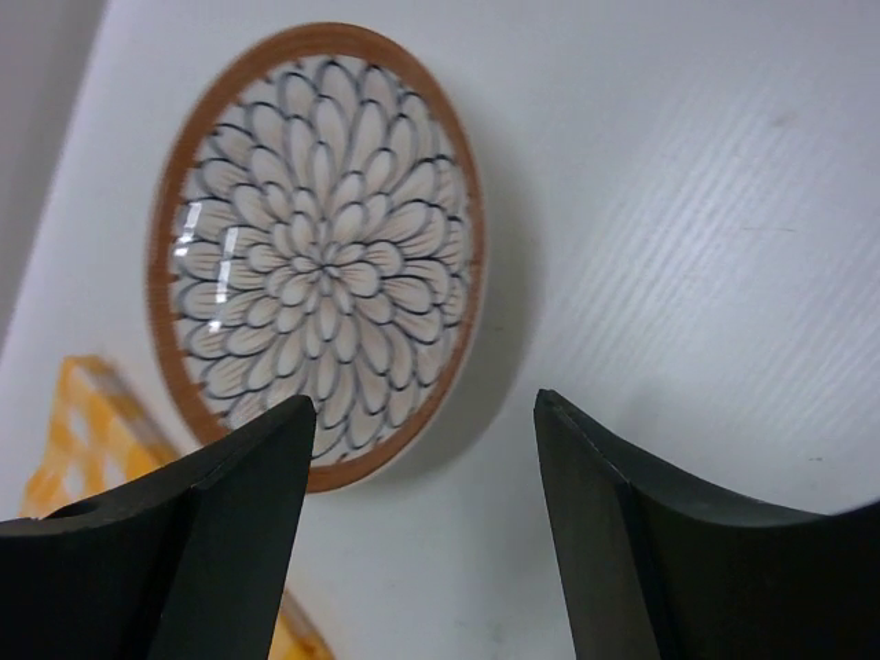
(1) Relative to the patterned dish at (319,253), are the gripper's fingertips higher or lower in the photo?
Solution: lower
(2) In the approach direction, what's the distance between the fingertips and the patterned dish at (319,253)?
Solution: roughly 5.1 in
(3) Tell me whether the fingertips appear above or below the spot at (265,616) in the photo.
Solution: above
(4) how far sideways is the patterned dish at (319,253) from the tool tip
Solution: left: 2.2 in
